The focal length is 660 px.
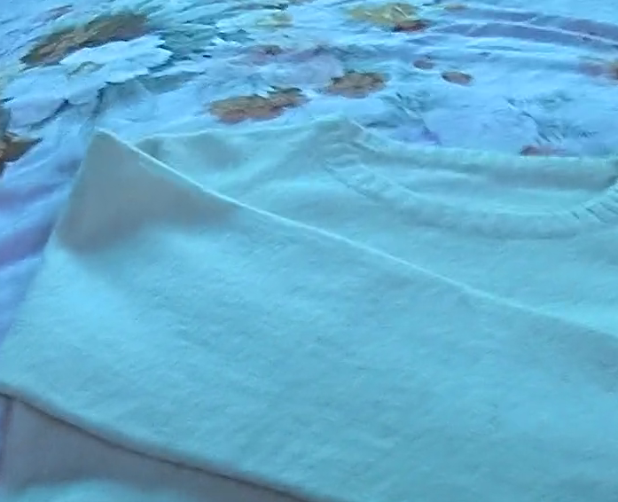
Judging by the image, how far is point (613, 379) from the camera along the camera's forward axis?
8.45 inches

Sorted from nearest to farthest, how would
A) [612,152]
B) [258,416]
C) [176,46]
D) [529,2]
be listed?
[258,416], [612,152], [176,46], [529,2]

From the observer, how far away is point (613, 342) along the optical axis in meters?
0.229

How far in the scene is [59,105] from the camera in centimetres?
44.6

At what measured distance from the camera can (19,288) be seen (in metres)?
0.290

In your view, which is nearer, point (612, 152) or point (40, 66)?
point (612, 152)

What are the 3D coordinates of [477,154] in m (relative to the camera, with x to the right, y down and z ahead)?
(0.089, -0.054, 0.347)

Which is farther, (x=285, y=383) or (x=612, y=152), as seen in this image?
(x=612, y=152)

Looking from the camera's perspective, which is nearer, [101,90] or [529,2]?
[101,90]

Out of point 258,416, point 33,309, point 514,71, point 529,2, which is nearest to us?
point 258,416

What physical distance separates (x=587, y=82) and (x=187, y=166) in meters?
0.284

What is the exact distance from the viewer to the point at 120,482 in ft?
0.623

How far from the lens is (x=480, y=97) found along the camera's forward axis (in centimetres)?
41.4

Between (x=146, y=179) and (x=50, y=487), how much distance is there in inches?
6.40

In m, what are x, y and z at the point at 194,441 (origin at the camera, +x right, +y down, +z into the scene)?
(-0.037, 0.058, 0.198)

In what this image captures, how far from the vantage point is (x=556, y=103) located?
403 millimetres

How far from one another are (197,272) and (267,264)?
2.9 cm

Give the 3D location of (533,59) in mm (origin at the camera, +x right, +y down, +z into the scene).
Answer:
(162, -150, 466)

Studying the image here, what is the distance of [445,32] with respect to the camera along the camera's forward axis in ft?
1.686

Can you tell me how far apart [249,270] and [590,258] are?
0.149 m

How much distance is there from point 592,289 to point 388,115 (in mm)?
177

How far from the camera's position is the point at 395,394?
214mm

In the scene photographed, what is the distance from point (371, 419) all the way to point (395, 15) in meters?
0.437
